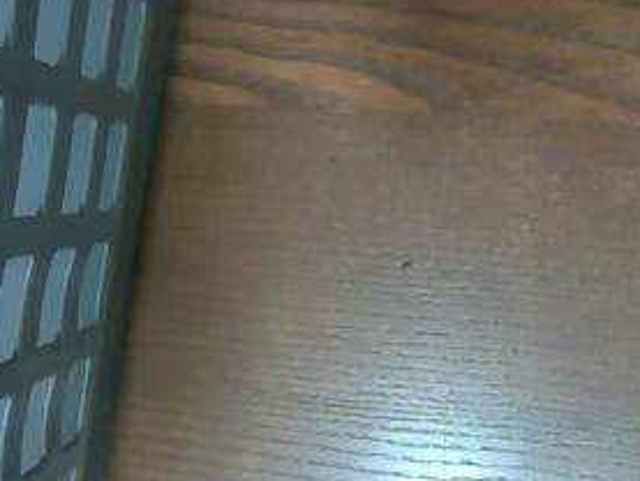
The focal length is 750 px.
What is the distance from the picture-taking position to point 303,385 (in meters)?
0.28

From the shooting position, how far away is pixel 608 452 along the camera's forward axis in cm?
25.3

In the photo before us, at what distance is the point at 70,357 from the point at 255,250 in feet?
0.24

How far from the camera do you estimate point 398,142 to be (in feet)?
0.88

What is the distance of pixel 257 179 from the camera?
0.28 m

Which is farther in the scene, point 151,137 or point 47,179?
point 151,137

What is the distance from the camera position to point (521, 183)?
25.9cm

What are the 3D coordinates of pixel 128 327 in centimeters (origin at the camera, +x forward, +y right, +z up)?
(29.6, -6.9, -3.3)

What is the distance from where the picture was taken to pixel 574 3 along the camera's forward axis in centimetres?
25.2

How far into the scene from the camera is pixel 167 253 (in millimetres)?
293

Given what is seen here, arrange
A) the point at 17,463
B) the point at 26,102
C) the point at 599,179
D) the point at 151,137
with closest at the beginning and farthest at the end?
the point at 26,102, the point at 17,463, the point at 599,179, the point at 151,137

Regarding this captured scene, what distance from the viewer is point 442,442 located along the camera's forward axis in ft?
0.88

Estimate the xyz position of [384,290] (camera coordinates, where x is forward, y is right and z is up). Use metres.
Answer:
(0.273, 0.024, -0.018)

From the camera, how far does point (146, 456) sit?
0.978 feet

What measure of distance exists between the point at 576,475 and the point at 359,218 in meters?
0.12

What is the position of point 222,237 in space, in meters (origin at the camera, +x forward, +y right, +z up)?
(0.287, -0.034, 0.001)

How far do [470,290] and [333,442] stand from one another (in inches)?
3.02

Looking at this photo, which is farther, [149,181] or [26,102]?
[149,181]

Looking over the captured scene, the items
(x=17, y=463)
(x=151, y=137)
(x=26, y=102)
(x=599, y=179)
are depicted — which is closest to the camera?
(x=26, y=102)

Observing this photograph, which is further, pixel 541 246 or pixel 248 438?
pixel 248 438

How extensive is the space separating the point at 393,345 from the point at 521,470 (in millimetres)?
65

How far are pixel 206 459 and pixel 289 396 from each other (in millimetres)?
41

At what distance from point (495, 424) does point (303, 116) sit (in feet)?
0.43
